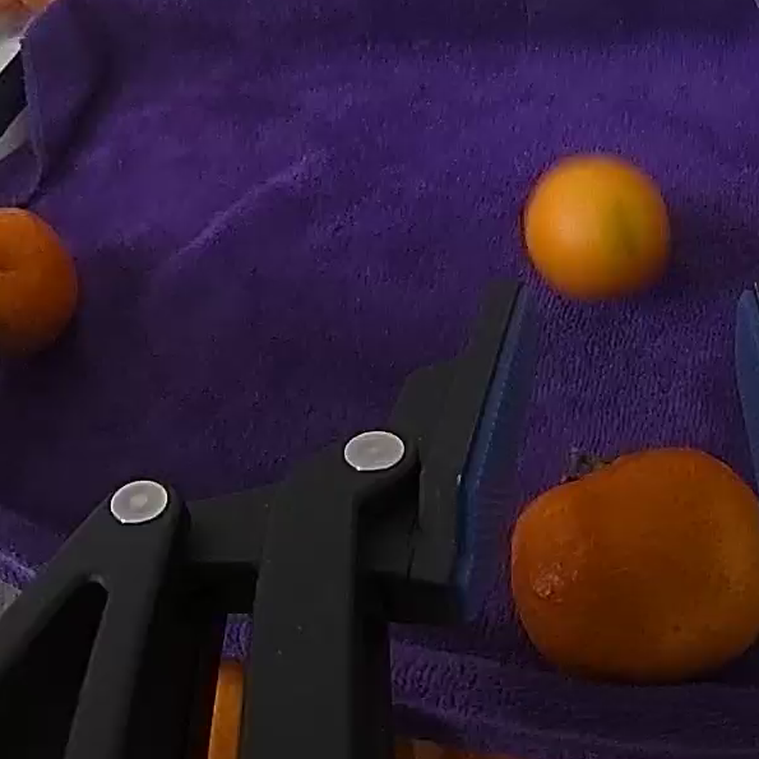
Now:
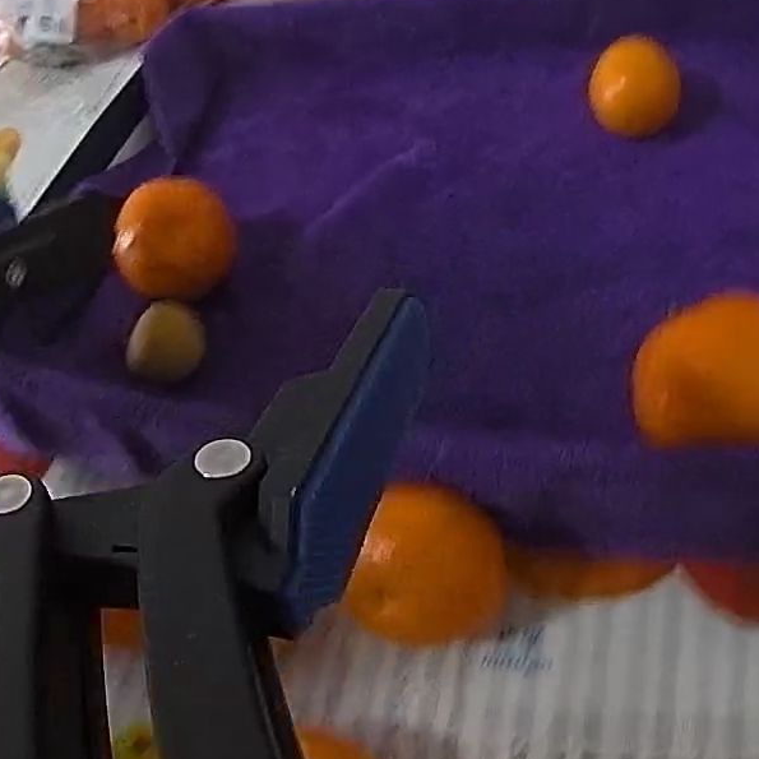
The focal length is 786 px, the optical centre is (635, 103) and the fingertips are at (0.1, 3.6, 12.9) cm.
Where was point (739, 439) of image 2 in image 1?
[662, 668]
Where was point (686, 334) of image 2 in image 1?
[599, 497]
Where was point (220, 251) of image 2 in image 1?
[52, 298]
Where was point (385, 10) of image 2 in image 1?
out of view
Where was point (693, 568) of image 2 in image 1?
out of view
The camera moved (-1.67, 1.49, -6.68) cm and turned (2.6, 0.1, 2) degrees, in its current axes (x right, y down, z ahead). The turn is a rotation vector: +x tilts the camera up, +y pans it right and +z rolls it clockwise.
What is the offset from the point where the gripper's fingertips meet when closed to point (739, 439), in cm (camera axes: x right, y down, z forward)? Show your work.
Match in image 1: (662, 668)
Lens distortion: too large to triangulate
Depth by eye ≈ 15.7 cm
Right of the camera ≈ 2.2 cm
Down from the camera ≈ 7.2 cm
From the fingertips = (right, down, depth) − fingertips = (2.2, 7.2, 15.7) − (0.1, 3.6, 12.9) = (2.1, 3.6, 2.8) cm
Is that point where the fingertips would close? no
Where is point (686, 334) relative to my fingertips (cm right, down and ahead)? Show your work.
Match in image 1: (599, 497)
Lens distortion: too large to triangulate
Depth by eye ≈ 17.2 cm
Right of the camera ≈ 1.2 cm
Down from the camera ≈ 5.2 cm
From the fingertips = (right, down, depth) − fingertips = (1.2, 5.2, 17.2) − (0.1, 3.6, 12.9) = (1.1, 1.6, 4.3) cm
Is that point where the fingertips would close? no
